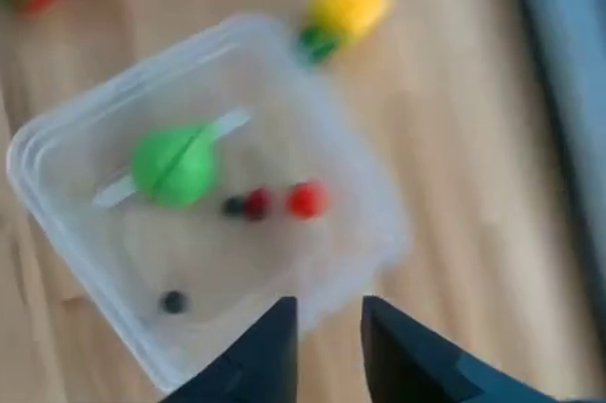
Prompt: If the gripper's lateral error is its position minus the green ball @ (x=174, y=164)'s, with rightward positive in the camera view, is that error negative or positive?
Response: positive

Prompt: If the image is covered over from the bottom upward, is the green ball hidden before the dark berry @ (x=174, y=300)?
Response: no

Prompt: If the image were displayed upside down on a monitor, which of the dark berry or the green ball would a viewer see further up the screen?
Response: the dark berry

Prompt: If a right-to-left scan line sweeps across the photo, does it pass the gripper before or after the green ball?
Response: before

